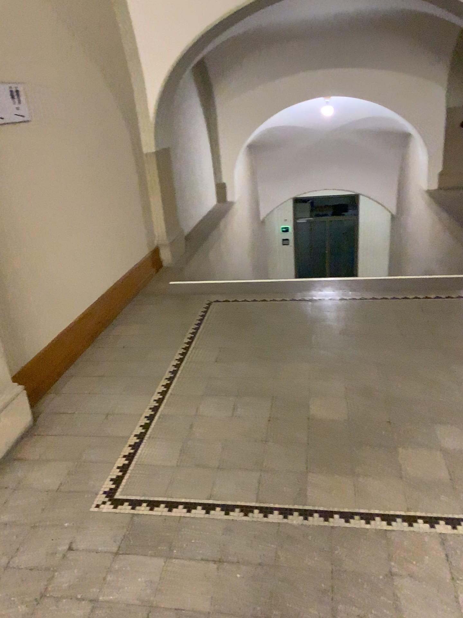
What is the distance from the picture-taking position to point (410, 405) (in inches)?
105

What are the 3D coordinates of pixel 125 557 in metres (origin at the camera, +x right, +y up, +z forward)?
(-0.39, -0.95, 1.91)

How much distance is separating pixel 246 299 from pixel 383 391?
1.73 meters

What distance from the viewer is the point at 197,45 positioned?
462cm

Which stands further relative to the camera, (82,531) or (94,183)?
(94,183)

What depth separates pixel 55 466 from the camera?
8.00ft

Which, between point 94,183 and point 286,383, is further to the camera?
point 94,183

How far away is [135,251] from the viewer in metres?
4.76

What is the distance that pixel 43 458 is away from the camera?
2.50m

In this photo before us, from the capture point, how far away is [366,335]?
344 cm

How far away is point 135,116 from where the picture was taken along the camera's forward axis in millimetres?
4723

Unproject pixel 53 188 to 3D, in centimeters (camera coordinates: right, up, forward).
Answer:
(-115, 73, 330)

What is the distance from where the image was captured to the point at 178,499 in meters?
2.17

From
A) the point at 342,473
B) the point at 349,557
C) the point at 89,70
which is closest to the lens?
the point at 349,557

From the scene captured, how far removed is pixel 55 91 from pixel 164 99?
5.58 ft

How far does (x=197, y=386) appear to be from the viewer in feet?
9.96

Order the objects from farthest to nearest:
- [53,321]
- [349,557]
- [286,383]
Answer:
[53,321] → [286,383] → [349,557]

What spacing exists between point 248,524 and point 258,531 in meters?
0.05

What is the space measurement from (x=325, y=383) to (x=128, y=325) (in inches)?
66.9

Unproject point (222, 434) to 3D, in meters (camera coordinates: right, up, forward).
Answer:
(-0.04, -0.67, 2.58)

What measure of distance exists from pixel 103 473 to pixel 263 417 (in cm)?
84

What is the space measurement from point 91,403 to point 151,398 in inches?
13.6

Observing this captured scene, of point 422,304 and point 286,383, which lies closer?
point 286,383
